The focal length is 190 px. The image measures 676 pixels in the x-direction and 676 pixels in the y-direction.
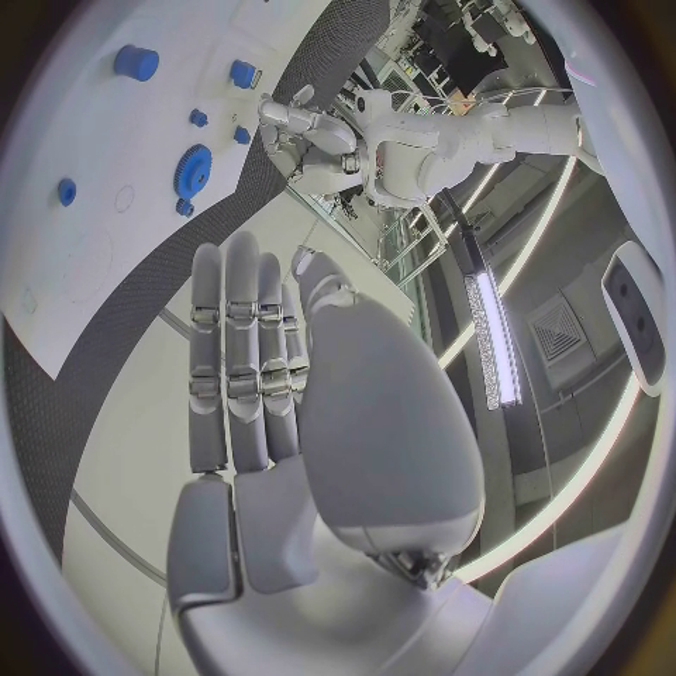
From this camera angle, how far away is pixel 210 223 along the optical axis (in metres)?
0.325

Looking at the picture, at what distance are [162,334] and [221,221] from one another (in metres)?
0.544

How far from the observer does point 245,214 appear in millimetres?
494

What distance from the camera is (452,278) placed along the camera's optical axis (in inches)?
99.73

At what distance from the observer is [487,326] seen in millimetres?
499

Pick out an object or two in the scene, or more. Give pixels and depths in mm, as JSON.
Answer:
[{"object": "gear", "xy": [192, 168], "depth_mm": 167}]

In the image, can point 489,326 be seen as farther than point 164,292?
Yes

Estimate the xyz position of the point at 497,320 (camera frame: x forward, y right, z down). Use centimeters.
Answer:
(47.7, 53.4, -4.4)

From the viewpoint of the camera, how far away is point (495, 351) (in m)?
0.471

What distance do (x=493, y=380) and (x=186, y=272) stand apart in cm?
84.9

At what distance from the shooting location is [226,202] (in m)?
0.335

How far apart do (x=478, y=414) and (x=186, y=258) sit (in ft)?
8.659

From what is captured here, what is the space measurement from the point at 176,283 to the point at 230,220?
18.8 centimetres

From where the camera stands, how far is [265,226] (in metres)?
1.094

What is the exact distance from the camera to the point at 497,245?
2237 millimetres

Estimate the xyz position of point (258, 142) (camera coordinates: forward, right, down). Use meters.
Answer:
(0.292, -0.147, -0.314)
